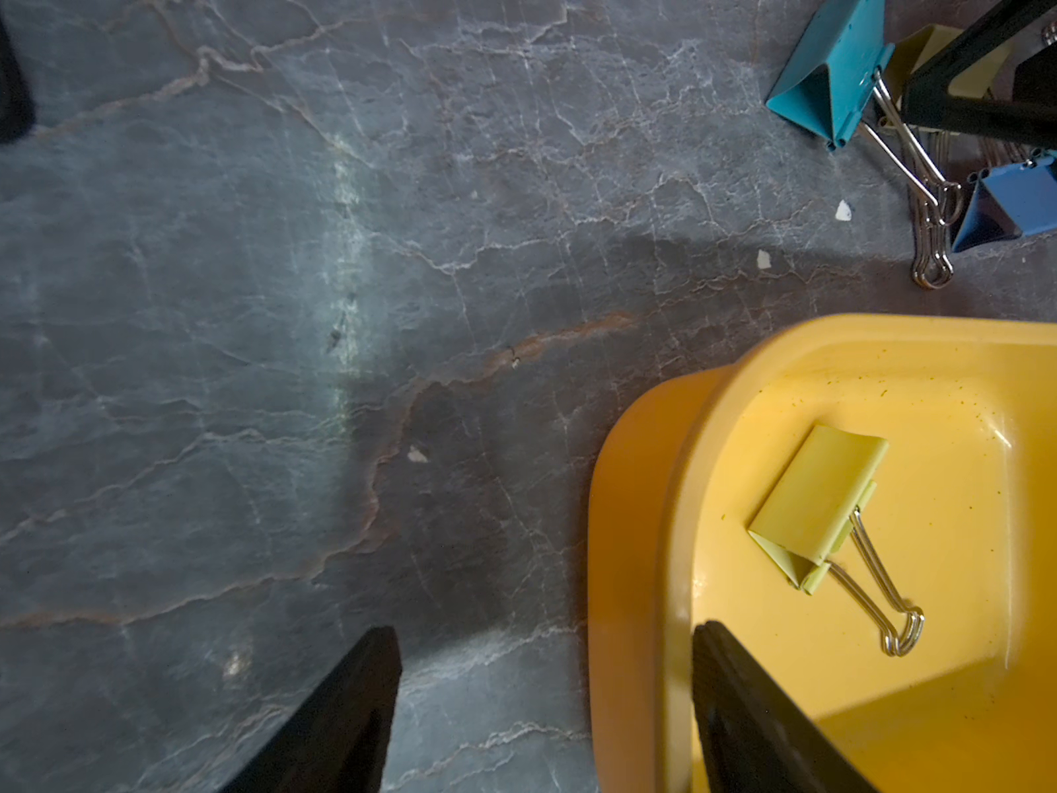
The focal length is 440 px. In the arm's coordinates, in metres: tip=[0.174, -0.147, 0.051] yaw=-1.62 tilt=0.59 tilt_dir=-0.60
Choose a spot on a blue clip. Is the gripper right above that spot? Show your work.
Blue clip: at (820, 94)
Spot straight below the gripper: (498, 572)
Gap right in the image ≈ 0.127 m
Gap up in the image ≈ 0.161 m
Image right, in the arm's axes = (cos(yaw), sin(yaw)) = (cos(-1.62), sin(-1.62)) = (-0.049, -0.999)
Image up, in the arm's axes = (-sin(yaw), cos(yaw)) = (0.999, -0.049)
Move = gap right × image right + gap up × image up = 0.127 × (-0.049, -0.999) + 0.161 × (0.999, -0.049) = (0.155, -0.135) m
New position = tip + move = (0.174, -0.147) + (0.155, -0.135) = (0.329, -0.282) m
Length of the move = √(0.155² + (-0.135)²) = 0.206 m
Lined up (within 0.02 m)? 0.206 ≥ 0.02, so no
